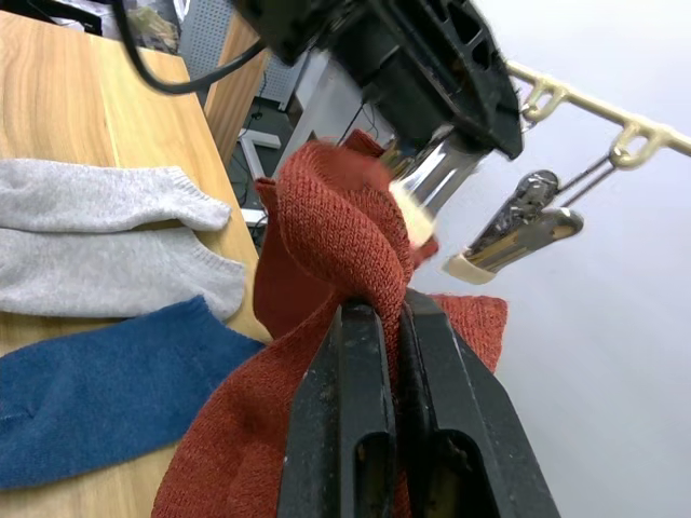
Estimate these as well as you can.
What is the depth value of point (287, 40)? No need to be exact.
Approximately 15 cm
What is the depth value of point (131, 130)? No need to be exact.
Approximately 42 cm
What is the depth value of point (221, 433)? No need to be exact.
Approximately 11 cm
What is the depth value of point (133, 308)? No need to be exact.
Approximately 28 cm
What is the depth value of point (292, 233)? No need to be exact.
Approximately 9 cm
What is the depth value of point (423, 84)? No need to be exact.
Approximately 13 cm
